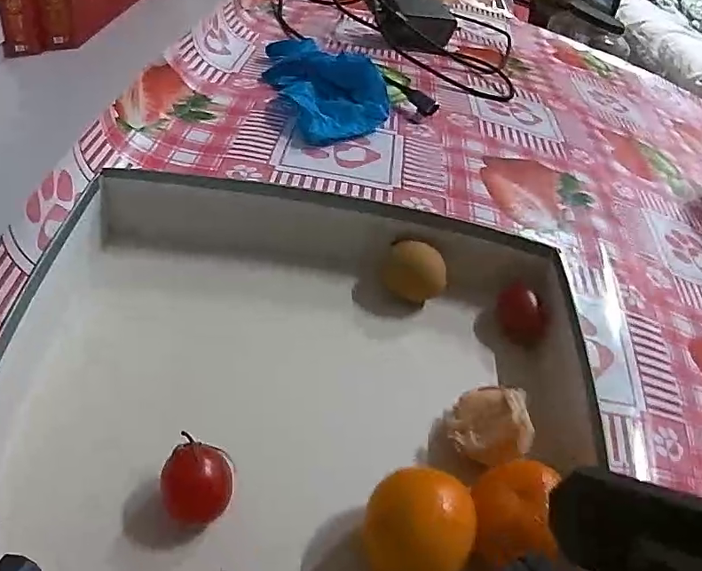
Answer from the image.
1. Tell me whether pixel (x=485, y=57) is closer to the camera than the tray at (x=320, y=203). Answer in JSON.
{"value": false}
